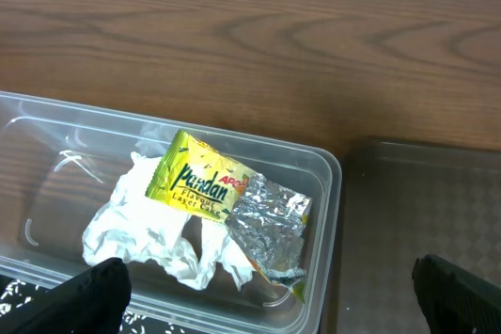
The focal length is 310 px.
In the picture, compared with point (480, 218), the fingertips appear lower.
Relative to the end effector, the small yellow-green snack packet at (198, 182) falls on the left.
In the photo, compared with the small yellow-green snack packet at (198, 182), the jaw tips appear lower.
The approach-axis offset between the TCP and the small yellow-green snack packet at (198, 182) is 0.140 m.
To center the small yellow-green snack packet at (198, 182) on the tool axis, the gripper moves 0.055 m to the left and 0.047 m down.
